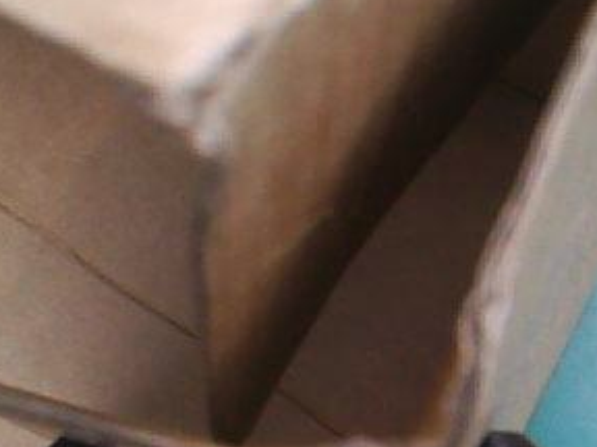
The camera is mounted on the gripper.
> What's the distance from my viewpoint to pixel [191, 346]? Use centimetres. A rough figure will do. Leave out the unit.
26
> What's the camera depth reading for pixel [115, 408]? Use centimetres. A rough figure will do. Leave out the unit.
27
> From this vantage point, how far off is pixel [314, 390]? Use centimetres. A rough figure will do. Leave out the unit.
26
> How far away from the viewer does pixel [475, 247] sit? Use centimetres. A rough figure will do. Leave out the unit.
25
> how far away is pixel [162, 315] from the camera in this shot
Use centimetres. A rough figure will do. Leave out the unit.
27
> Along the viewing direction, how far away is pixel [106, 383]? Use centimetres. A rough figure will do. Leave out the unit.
27
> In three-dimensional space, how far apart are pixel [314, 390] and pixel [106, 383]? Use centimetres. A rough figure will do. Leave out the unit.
6
